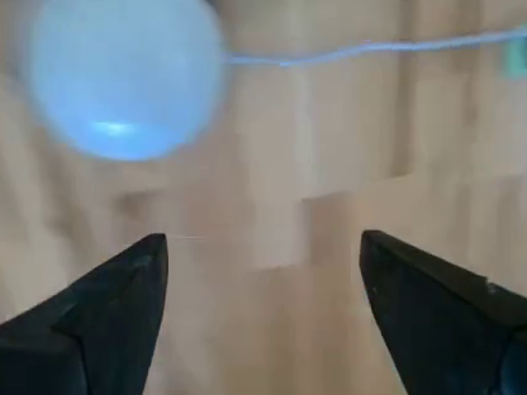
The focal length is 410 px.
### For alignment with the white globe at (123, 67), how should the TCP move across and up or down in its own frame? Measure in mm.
38 millimeters to the left, then 48 millimeters up

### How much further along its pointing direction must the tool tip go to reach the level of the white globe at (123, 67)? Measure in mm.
16 millimeters

